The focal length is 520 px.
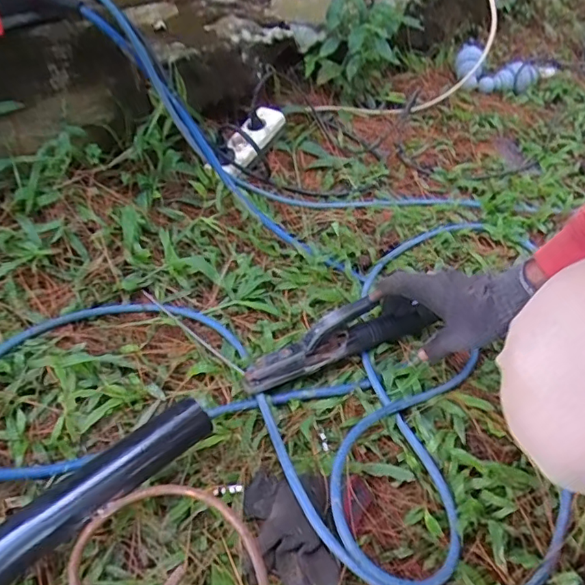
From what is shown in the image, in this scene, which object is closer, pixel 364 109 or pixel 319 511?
pixel 319 511

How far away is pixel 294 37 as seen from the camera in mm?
997

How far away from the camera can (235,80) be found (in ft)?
3.07

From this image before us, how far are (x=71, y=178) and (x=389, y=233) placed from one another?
19.26 inches

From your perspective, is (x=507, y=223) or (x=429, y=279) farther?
(x=507, y=223)

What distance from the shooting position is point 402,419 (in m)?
0.60

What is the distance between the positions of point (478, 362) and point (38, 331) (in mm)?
559

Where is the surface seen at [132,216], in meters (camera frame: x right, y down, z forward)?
(-0.240, -0.113, 0.775)

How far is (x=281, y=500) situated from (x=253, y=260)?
362 millimetres

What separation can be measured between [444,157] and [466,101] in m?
0.25

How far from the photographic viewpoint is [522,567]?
498 millimetres

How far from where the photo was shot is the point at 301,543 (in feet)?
1.62

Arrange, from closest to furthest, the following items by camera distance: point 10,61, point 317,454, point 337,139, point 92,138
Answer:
1. point 317,454
2. point 10,61
3. point 92,138
4. point 337,139

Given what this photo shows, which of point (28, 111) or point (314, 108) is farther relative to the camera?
point (314, 108)

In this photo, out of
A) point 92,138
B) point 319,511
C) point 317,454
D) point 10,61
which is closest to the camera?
point 319,511

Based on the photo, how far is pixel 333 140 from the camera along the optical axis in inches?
39.17

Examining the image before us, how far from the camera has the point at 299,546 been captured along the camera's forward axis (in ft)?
1.61

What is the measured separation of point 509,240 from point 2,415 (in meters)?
0.76

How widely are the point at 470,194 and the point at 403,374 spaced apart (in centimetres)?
42.4

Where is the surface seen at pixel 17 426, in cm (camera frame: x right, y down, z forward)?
(-30.5, 14.8, 57.4)

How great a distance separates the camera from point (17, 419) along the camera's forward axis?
0.58m

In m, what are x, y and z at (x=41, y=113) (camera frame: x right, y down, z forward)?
(-0.354, -0.253, 0.731)

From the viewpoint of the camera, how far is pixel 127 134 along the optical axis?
0.82 meters
